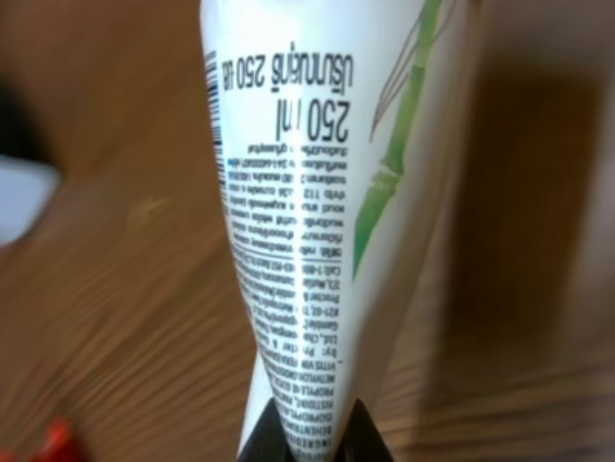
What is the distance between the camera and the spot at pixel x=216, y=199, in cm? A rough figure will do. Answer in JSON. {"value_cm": 28}
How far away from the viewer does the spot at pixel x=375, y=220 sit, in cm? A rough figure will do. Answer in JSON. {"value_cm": 7}
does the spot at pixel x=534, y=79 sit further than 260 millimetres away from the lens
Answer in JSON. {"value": false}
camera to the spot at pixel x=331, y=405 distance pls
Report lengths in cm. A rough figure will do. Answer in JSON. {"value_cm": 7}
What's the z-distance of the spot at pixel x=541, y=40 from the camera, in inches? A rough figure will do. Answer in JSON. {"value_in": 7}
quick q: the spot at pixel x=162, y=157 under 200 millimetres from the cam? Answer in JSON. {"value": false}
